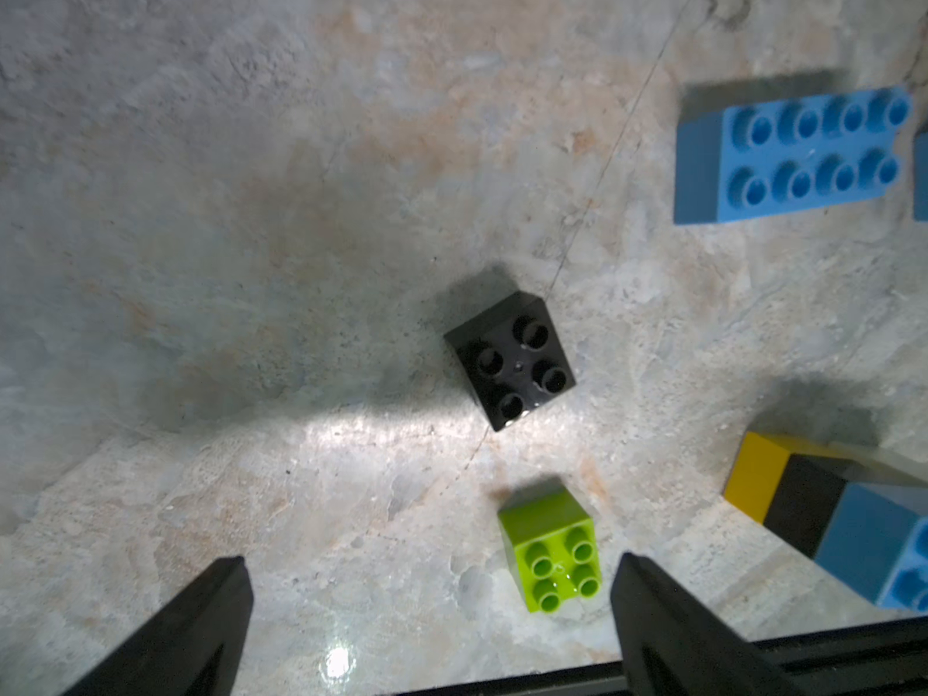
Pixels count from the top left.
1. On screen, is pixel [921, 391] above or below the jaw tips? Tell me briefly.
Pixel [921, 391] appears above the jaw tips in the shot.
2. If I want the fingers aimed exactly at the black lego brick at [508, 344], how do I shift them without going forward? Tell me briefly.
Move 25mm to the right and 34mm up.
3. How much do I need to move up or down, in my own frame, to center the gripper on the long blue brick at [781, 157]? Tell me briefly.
Nudge it 84mm up.
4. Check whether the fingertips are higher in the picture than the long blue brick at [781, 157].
No.
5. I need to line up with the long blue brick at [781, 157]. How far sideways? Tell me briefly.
111mm to the right.
